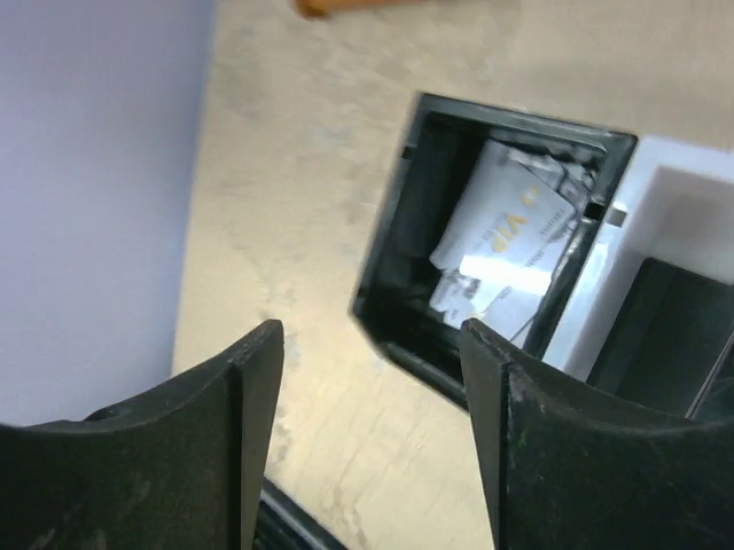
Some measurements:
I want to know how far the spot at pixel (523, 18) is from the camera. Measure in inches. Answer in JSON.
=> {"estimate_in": 11.6}
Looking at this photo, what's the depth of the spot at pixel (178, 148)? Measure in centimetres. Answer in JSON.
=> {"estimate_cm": 57.1}
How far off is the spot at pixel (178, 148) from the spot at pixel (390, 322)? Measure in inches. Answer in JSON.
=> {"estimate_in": 16.4}
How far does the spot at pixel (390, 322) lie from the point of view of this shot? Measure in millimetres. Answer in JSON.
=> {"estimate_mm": 315}
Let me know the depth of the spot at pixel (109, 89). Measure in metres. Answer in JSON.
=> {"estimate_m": 0.502}
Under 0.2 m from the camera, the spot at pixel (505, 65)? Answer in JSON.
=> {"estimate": false}
